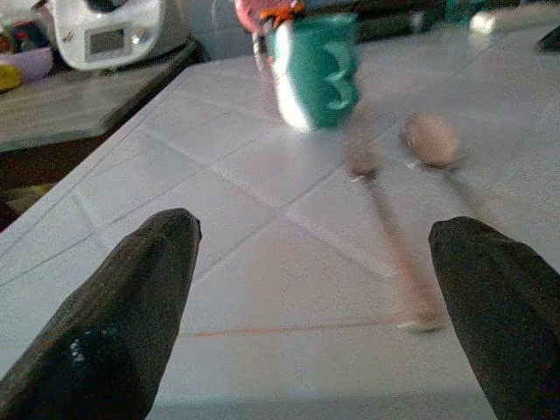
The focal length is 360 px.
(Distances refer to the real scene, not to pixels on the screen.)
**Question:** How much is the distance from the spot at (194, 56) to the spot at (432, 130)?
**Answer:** 35.7 in

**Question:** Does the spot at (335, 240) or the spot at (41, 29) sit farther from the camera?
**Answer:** The spot at (41, 29)

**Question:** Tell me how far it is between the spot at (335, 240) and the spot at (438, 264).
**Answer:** 4.7 in

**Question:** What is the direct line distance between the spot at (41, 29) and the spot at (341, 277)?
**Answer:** 48.6 in

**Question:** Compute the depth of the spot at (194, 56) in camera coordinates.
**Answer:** 40.1 in

